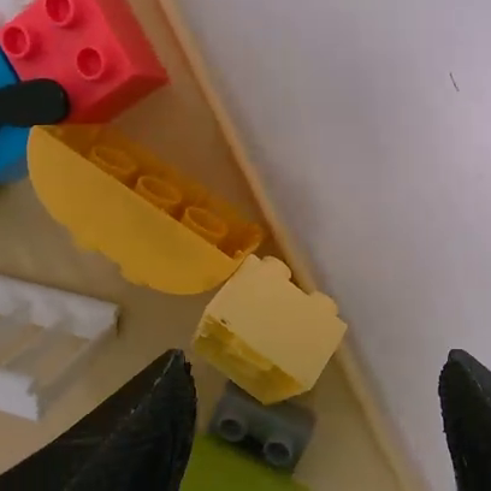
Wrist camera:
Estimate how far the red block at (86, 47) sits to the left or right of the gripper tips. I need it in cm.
For the red block at (86, 47): 6.0 centimeters left.

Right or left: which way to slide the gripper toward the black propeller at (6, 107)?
Left for the black propeller at (6, 107).

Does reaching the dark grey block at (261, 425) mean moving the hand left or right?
I'd say left.

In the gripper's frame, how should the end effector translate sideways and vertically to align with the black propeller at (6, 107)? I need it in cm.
To center the black propeller at (6, 107) on the tool axis, the gripper moves 8.4 centimeters left and 4.1 centimeters up.

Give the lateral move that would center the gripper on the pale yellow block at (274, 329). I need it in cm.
Best guess: 1.0 centimeters left.

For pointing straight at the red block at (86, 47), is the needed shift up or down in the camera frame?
Go up to aim at the red block at (86, 47).

